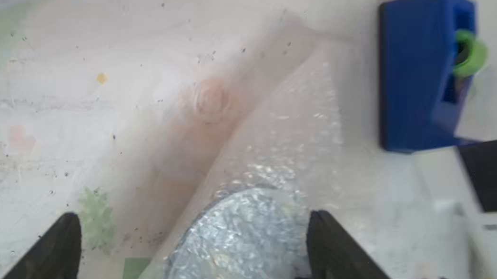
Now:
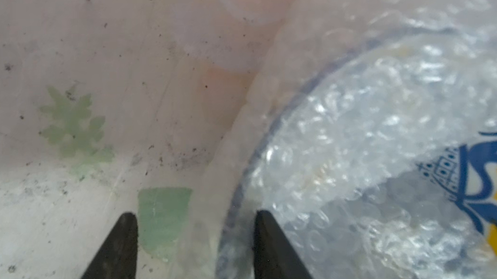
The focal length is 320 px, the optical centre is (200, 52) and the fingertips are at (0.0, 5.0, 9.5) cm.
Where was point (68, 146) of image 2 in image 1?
[89, 225]
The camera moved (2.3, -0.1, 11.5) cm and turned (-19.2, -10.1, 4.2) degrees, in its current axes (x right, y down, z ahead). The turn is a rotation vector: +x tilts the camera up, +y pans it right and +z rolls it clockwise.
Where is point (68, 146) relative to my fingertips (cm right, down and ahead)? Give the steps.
Same point in image 1: (89, 225)
Lens distortion: small
With the camera's turn undone = (89, 225) rotated by (19.2, 10.1, -4.2) degrees = (165, 104)
Disparity in x = 165 - 68 = 97 px
Pixels from centre = 165 - 200 = -35 px
Depth = (focal length * move right - pixels from centre * move ahead) / disparity = (320 * 2.3 - (-35) * 11.5) / 97 = (736 - (-402.5)) / 97 = 1138.5 / 97 = 11.7 cm
Right of the camera: about -4.8 cm
Down from the camera: about 3.3 cm
Offset = (right, down, depth) - fingertips = (-4.8, 3.3, 11.7) - (0.0, 5.0, 9.5) = (-4.8, -1.7, 2.2) cm
Between the fingers? no
